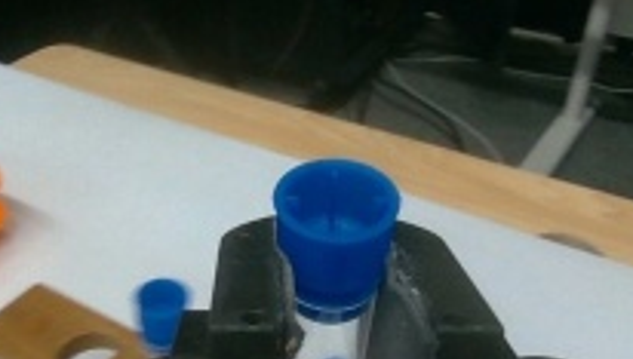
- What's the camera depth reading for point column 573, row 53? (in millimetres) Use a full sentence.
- From the viewpoint of this photo, point column 573, row 53 is 2153 millimetres away.
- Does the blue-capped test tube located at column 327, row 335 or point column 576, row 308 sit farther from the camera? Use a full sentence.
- Comparing how far the blue-capped test tube located at column 327, row 335 and point column 576, row 308 are from the camera, the farther is point column 576, row 308.
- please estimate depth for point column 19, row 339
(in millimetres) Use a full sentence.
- In this image, the depth of point column 19, row 339 is roughly 227 millimetres.
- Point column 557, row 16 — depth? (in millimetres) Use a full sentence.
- Point column 557, row 16 is at a depth of 2136 millimetres.
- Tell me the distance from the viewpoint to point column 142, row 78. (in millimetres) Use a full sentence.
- Looking through the camera, point column 142, row 78 is about 634 millimetres away.
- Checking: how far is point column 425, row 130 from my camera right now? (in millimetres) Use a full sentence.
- In camera coordinates, point column 425, row 130 has a depth of 1790 millimetres.
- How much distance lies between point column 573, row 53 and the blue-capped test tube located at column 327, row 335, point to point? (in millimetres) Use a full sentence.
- A straight line from point column 573, row 53 to the blue-capped test tube located at column 327, row 335 would be 2243 millimetres long.
